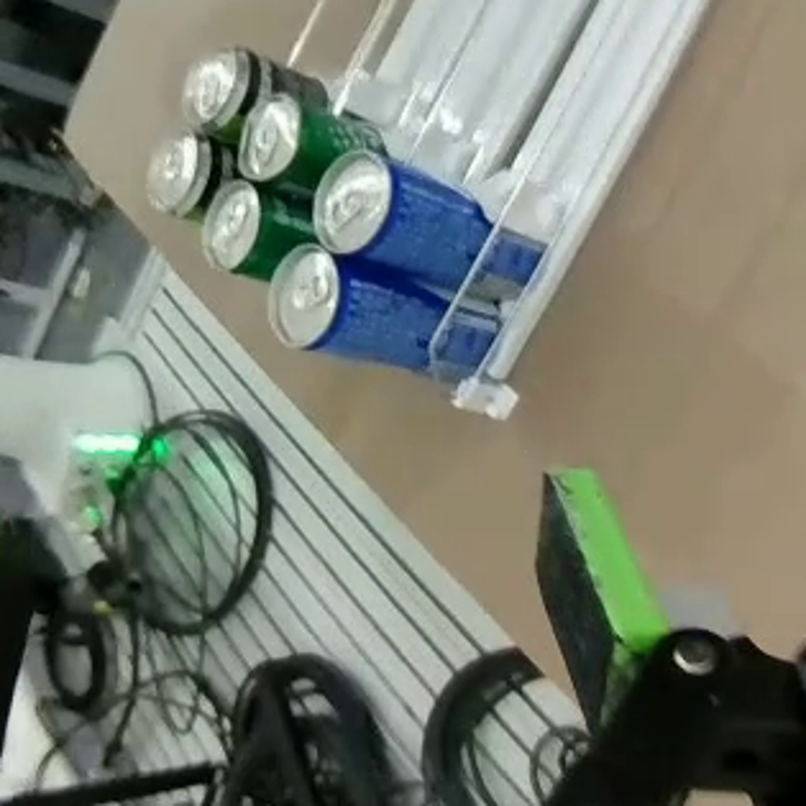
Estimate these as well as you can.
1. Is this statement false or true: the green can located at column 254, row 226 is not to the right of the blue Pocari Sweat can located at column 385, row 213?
true
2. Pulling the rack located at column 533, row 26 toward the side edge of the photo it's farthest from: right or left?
left
